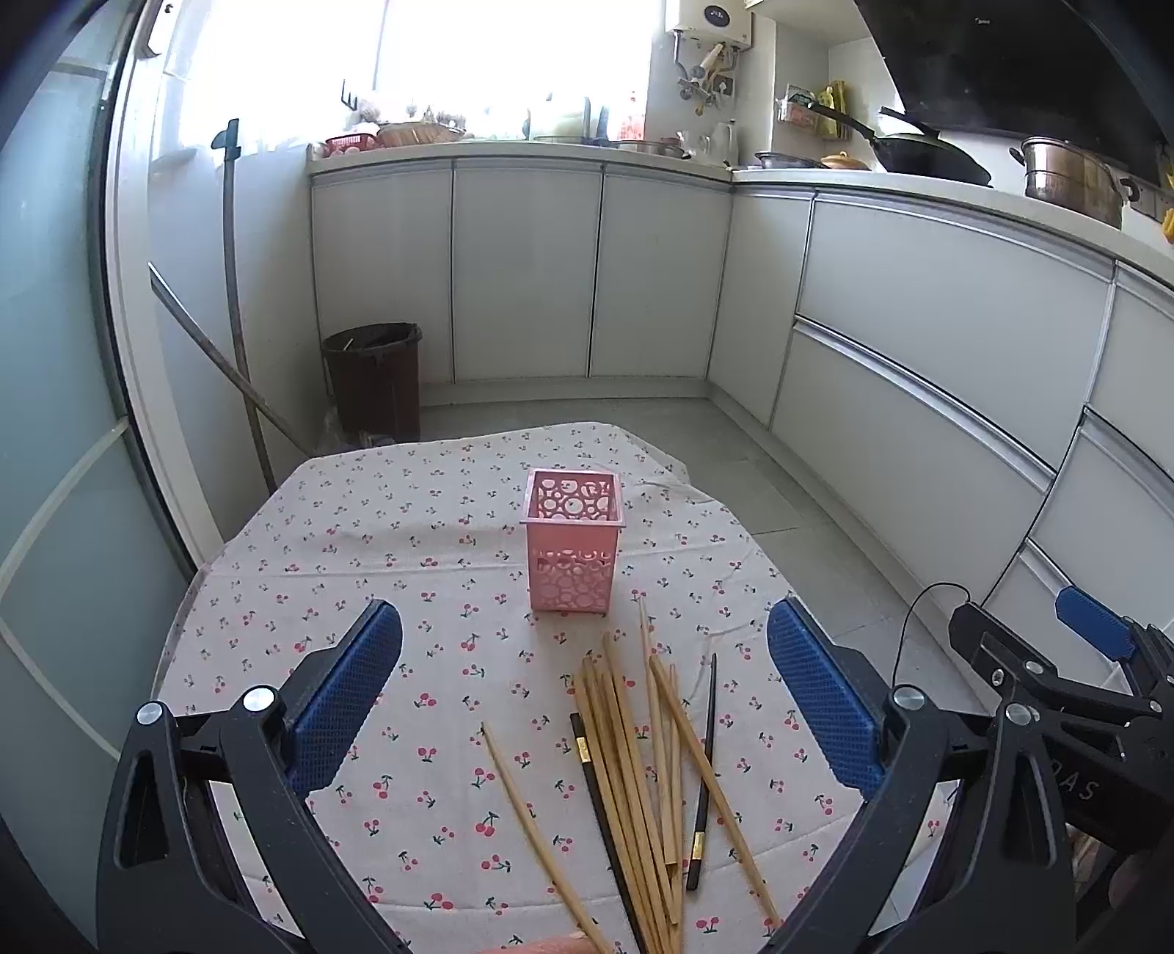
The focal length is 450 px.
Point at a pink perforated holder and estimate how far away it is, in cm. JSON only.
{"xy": [574, 544], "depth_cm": 34.6}
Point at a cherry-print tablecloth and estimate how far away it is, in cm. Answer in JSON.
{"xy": [412, 544], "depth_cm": 44.2}
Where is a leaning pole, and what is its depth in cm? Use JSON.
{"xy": [235, 294], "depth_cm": 49.9}
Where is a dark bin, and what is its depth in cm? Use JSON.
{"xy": [375, 379], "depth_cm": 94.6}
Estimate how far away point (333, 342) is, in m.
0.994
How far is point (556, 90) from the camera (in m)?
1.128
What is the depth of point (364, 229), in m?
0.977
